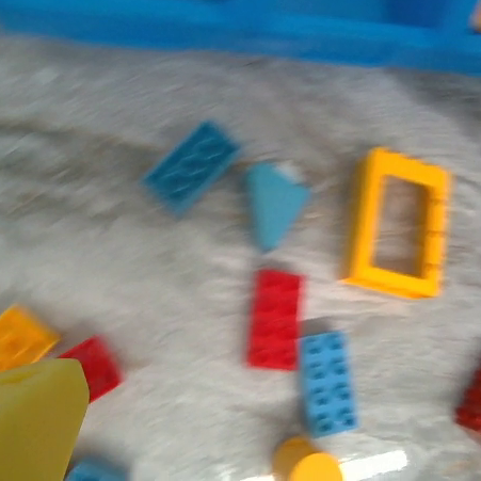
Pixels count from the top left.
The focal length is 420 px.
Query: From end to end, how long is the red brick at pixel <274, 319>? Use m. A rough figure will do.
Result: 0.06
Query: From end to end, how long is the light blue brick at pixel <325, 381>? Use m. A rough figure will do.
Result: 0.06
Query: width check, the light blue brick at pixel <325, 381> vs 0.02 m: is it wider
Answer yes or no.
Result: yes
